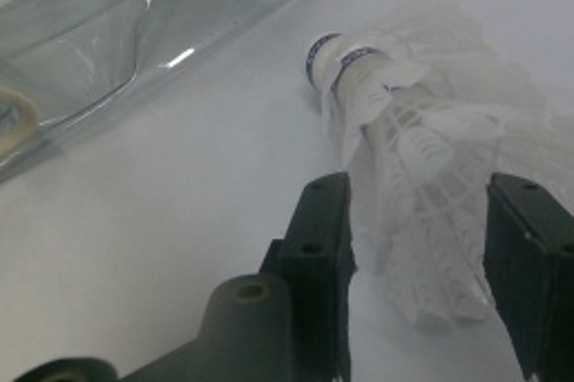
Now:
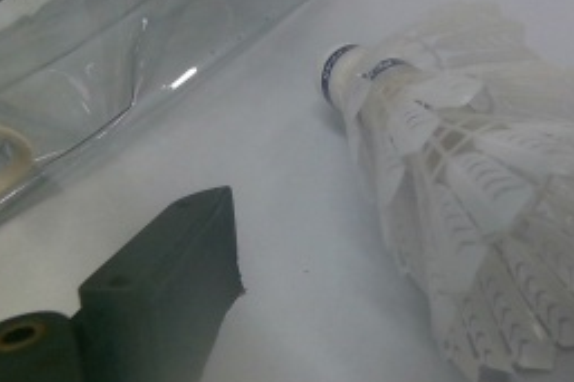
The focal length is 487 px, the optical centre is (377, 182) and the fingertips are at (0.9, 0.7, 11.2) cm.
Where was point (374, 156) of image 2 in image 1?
[344, 131]
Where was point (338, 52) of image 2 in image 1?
[322, 40]
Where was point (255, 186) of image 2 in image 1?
[240, 156]
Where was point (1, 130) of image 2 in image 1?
[11, 93]
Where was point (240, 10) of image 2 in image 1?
out of view
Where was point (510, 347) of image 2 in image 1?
[449, 299]
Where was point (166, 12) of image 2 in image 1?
out of view
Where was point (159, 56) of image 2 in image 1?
[160, 35]
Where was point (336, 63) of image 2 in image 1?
[319, 49]
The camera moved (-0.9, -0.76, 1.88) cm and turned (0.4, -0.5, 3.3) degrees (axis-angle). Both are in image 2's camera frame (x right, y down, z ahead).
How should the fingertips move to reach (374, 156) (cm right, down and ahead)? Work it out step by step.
In image 1: (344, 131)
Lens distortion: small
Without the rotation = (344, 131) rotated by (-0.4, 0.5, -3.3) degrees = (346, 136)
Shift in x = 346 − 374 = -28 px
Pixels from centre = 346 − 377 = -31 px
Depth = (focal length × move right − pixels from centre × move ahead) / shift = (487 × (-0.9) − (-31) × 1.88) / (-28) = (-438.3 − (-58.28)) / (-28) = -380.02 / (-28) = 13.6 cm
Right of the camera = (x − centre x) × depth / focal length = (374 − 377) × 13.6 / 487 = -0.1 cm
Down from the camera = (y − centre y) × depth / focal length = (156 − 182) × 13.6 / 487 = -0.7 cm
From the fingertips = (right, down, depth) − fingertips = (-0.1, -0.7, 13.6) − (0.9, 0.7, 11.2) = (-1.0, -1.4, 2.4) cm
Would closing now pinch that exact spot? no
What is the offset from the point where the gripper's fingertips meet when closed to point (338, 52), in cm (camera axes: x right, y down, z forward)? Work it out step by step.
In image 1: (322, 40)
Lens distortion: small
Without the rotation = (322, 40) rotated by (-0.4, 0.5, -3.3) degrees = (318, 47)
Shift in x = 318 − 338 = -20 px
Pixels from centre = 318 − 377 = -59 px
Depth = (focal length × move right − pixels from centre × move ahead) / shift = (487 × (-0.9) − (-59) × 1.88) / (-20) = (-438.3 − (-110.92)) / (-20) = -327.38 / (-20) = 16.4 cm
Right of the camera = (x − centre x) × depth / focal length = (338 − 377) × 16.4 / 487 = -1.3 cm
Down from the camera = (y − centre y) × depth / focal length = (52 − 182) × 16.4 / 487 = -4.4 cm
From the fingertips = (right, down, depth) − fingertips = (-1.3, -4.4, 16.4) − (0.9, 0.7, 11.2) = (-2.2, -5.1, 5.2) cm
Would closing now pinch that exact spot? no
